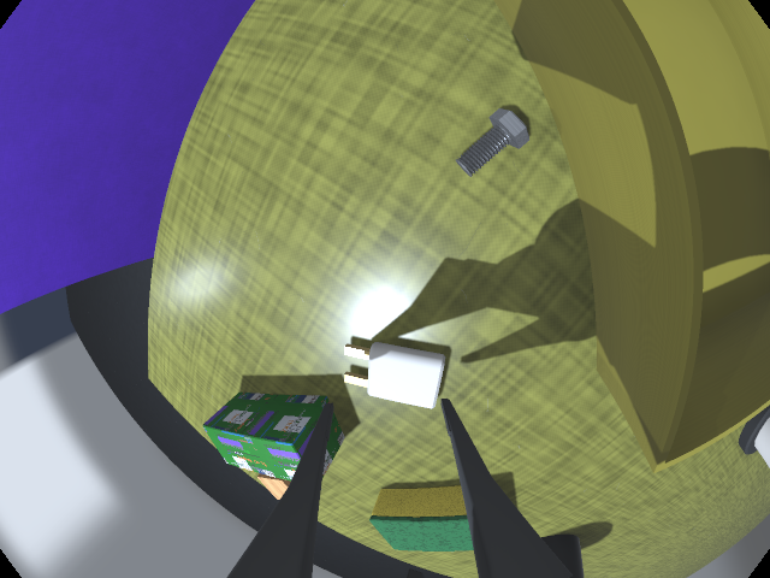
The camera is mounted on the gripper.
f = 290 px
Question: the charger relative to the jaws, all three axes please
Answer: 0.8cm right, then 0.4cm up, then 2.2cm forward

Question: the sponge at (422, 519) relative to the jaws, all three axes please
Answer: 2.9cm right, then 12.5cm down, then 2.0cm back

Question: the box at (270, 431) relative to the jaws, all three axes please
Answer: 8.0cm left, then 4.1cm down, then 0.9cm forward

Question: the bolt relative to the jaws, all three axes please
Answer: 5.1cm right, then 13.6cm up, then 1.9cm forward

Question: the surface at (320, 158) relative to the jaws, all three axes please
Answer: 3.8cm left, then 12.7cm up, then 6.0cm forward

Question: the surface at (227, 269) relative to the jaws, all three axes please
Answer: 11.9cm left, then 5.4cm up, then 7.7cm forward

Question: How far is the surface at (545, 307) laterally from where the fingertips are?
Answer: 9.0cm right

